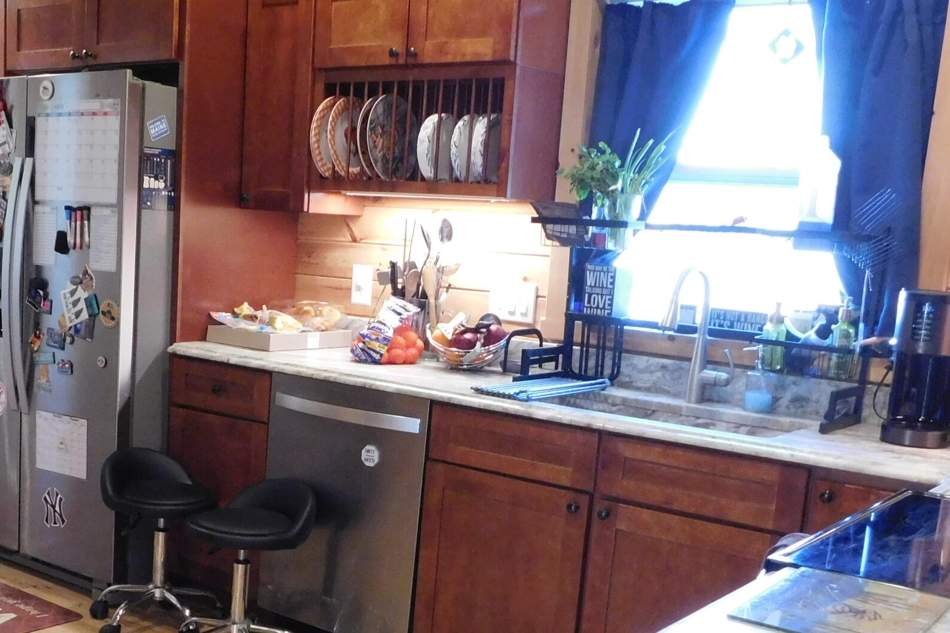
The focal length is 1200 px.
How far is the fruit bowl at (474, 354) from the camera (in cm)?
377.2
